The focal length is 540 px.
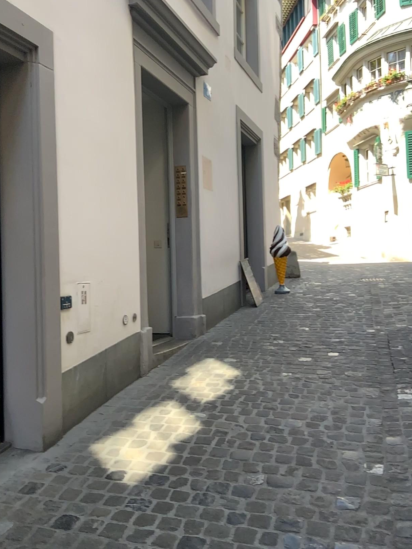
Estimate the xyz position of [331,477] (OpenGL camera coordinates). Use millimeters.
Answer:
(567, -914, -2483)

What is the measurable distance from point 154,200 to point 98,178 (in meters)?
1.41

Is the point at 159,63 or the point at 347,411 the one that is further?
the point at 159,63

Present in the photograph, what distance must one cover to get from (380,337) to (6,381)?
3.23m

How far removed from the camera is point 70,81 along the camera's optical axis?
321cm

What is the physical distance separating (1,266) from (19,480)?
3.60 ft

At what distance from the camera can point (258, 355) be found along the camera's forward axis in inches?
176

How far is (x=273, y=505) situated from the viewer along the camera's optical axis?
89.6 inches

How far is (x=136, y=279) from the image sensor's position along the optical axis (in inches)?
163

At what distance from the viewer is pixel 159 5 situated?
4.38m

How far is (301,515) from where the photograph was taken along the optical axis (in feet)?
7.23

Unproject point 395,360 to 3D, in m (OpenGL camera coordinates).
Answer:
(1.43, -0.65, -4.14)

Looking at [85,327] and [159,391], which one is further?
[159,391]

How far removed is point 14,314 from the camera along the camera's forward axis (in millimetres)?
2898

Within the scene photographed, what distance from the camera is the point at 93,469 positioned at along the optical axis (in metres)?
2.63

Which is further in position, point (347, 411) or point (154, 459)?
point (347, 411)

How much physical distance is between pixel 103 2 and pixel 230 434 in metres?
2.90

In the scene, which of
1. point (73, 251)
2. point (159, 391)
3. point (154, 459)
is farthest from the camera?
point (159, 391)

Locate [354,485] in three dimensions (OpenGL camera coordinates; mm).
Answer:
(651, -922, -2413)

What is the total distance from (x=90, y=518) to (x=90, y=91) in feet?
8.15

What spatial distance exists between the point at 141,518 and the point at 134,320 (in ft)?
6.56

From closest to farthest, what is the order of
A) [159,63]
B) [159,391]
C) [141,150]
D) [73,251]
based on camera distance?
1. [73,251]
2. [159,391]
3. [141,150]
4. [159,63]

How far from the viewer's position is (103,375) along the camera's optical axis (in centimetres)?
356
